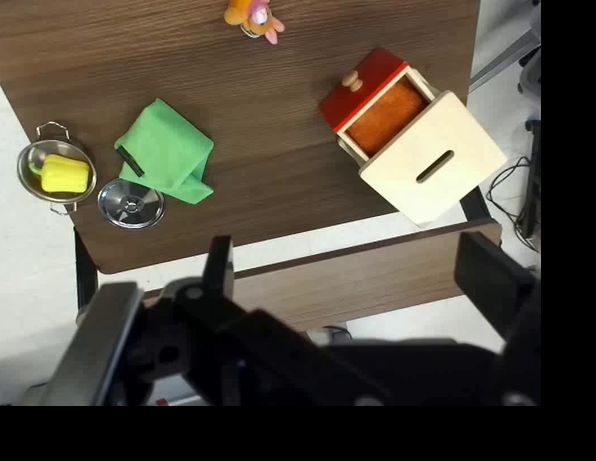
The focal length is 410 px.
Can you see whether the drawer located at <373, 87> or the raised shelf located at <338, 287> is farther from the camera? The raised shelf
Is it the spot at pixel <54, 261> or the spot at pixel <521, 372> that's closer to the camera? The spot at pixel <521, 372>
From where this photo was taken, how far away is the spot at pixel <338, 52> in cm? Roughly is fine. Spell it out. Fifty-five centimetres
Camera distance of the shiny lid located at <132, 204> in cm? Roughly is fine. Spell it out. Sixty-four centimetres
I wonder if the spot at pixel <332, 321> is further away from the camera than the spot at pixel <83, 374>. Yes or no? Yes
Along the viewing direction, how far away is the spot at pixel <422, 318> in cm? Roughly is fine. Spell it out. Two hundred fifteen centimetres
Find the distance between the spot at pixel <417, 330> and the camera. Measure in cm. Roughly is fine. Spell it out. Two hundred twenty centimetres
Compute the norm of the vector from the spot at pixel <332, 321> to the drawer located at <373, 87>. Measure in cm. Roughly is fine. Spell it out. Forty-five centimetres
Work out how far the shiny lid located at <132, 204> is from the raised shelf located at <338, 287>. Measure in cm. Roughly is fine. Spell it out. Thirty-seven centimetres
